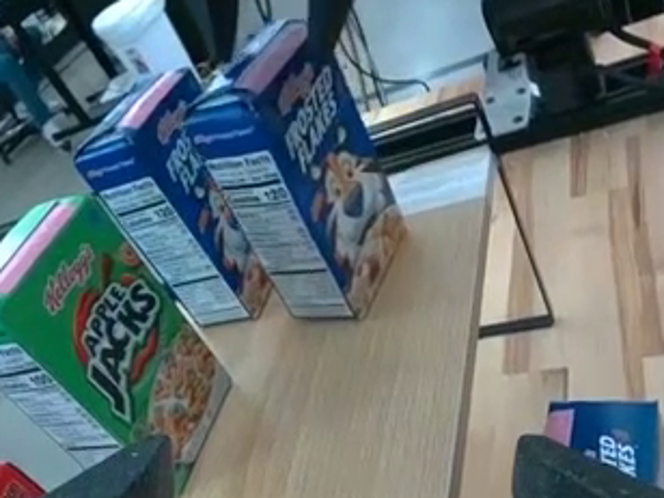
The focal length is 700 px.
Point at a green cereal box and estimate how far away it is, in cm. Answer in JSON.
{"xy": [63, 317], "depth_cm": 27.4}
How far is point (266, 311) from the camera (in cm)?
38.9
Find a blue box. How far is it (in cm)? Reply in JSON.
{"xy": [272, 123], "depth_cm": 29.5}
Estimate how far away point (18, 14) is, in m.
3.667
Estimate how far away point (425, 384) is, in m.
0.293
